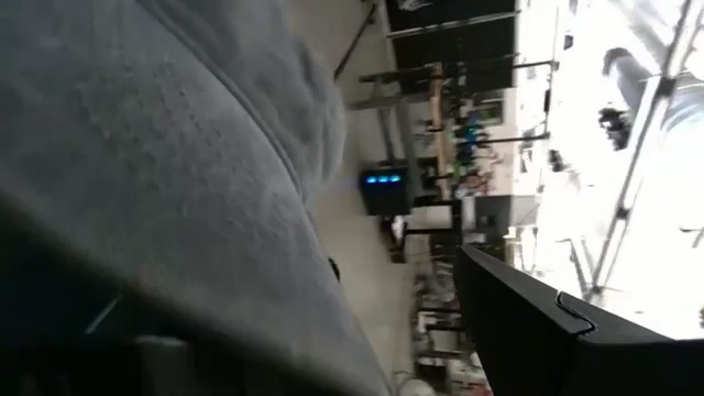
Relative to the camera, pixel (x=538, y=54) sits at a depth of 342.6 centimetres.
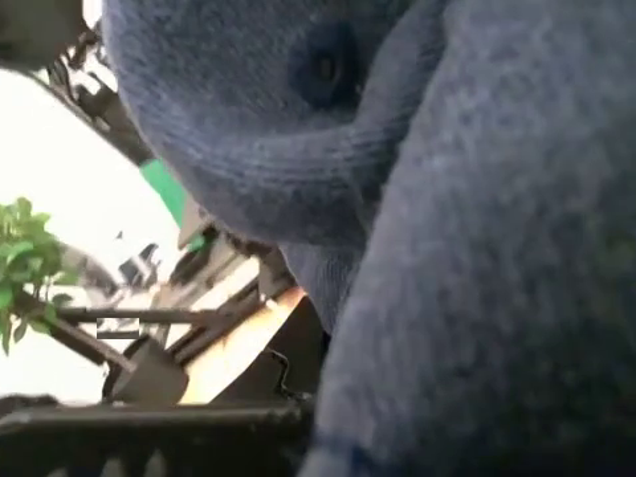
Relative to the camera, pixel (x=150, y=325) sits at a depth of 75.4 centimetres.
